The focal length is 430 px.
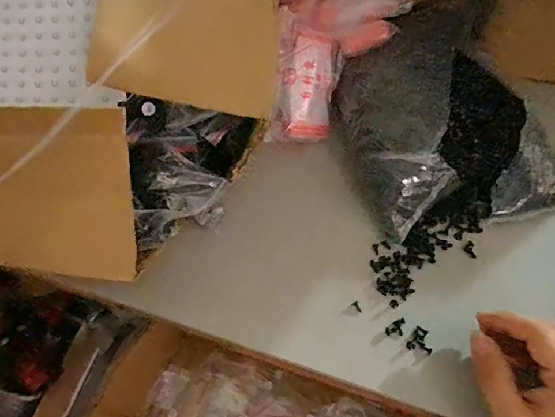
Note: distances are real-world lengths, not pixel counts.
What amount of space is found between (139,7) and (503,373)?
1.127 ft

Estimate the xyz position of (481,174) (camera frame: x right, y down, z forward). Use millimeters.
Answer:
(175, -29, 368)

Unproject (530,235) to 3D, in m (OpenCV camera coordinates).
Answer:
(0.222, 0.024, 0.376)

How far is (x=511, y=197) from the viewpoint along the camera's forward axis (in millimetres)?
361

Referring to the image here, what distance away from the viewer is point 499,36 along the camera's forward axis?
15.58 inches

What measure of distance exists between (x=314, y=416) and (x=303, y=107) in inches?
12.52

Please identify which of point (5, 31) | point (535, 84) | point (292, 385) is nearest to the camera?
point (5, 31)

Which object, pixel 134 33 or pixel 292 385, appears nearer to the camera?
pixel 134 33

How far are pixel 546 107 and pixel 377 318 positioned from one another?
0.27m

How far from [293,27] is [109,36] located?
0.18m

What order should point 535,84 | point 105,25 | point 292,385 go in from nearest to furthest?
point 105,25, point 535,84, point 292,385

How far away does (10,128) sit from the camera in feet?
0.91

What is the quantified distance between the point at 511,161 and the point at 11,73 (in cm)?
39.3

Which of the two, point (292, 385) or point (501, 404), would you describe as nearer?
point (501, 404)

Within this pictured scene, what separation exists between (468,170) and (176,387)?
373mm

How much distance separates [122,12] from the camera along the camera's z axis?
10.85 inches

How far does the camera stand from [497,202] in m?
0.36

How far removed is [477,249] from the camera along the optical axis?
368 mm

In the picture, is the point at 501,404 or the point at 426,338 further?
the point at 426,338

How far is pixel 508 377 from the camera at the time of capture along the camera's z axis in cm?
28.7

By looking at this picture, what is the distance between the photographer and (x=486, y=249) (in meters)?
0.37

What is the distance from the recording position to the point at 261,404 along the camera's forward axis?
471mm

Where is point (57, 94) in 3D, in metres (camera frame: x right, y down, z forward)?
(-0.158, -0.082, 0.308)
